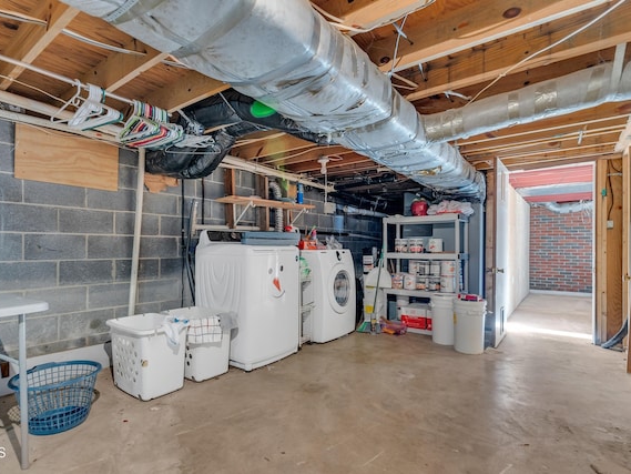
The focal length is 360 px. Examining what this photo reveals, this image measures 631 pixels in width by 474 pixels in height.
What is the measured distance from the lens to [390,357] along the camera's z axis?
354cm

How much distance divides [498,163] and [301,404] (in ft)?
10.6

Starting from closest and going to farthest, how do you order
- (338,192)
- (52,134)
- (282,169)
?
(52,134), (282,169), (338,192)

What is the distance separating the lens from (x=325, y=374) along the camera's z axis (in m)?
3.03

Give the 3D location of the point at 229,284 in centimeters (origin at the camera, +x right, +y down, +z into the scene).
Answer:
(-76, 42, 312)

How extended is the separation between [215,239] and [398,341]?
2.38 m

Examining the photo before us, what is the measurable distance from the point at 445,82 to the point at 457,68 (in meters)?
0.10

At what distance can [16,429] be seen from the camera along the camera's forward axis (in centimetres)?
205

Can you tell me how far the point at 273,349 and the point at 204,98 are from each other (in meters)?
2.17

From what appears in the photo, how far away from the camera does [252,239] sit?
327 centimetres

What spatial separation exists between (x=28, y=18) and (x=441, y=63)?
7.06 feet

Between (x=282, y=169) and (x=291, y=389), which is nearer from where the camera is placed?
(x=291, y=389)

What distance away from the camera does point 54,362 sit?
2.52 m

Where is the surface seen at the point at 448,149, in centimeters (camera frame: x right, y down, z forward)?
(109, -72, 299)

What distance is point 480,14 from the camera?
1643 mm

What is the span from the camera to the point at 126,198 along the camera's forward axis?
3.05 m

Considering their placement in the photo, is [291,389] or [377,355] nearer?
[291,389]

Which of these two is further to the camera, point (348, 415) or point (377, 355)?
point (377, 355)

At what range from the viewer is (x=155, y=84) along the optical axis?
2.41 metres

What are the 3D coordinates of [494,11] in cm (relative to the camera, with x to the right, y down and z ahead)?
(78, -99, 161)

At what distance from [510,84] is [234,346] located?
2894 mm

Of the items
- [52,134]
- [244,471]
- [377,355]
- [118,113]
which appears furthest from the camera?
[377,355]

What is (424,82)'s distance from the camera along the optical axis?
230 centimetres
